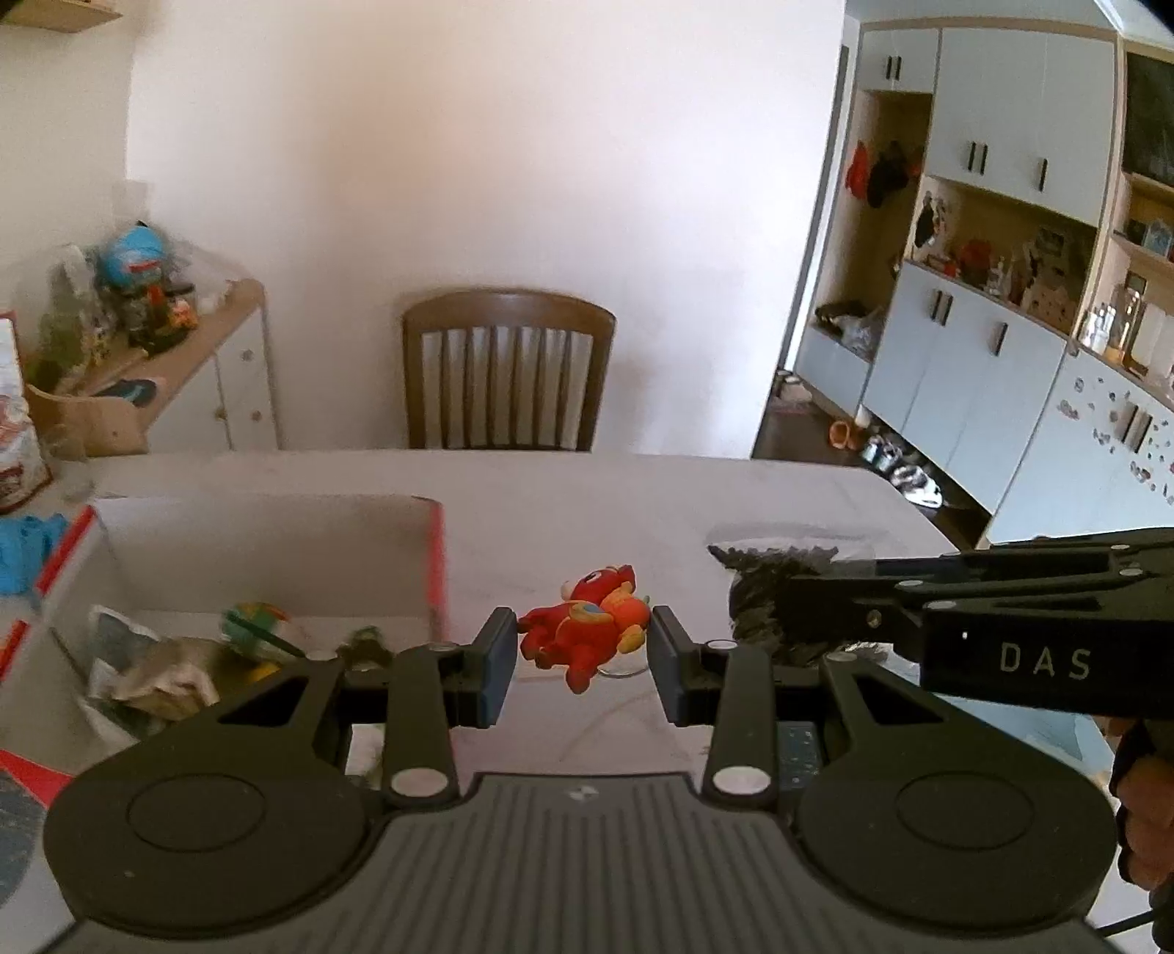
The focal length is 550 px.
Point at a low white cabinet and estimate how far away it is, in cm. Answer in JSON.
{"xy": [219, 381], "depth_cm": 78.4}
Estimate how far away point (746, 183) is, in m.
1.102
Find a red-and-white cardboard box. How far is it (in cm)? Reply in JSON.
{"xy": [438, 558], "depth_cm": 30.2}
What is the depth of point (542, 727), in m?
0.336
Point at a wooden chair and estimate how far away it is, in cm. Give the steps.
Position in the image: (507, 367)
Edge pixels: (403, 367), (606, 371)
Size in pixels = sqrt((606 - 403)^2 + (371 - 367)^2) = 203 px
Actual size ≈ 43.3 cm
Depth = focal length * actual size / size in pixels = 550 * 43.3 / 203 = 117.3 cm
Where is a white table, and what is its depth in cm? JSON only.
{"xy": [661, 505], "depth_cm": 56.4}
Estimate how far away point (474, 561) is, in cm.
46.0
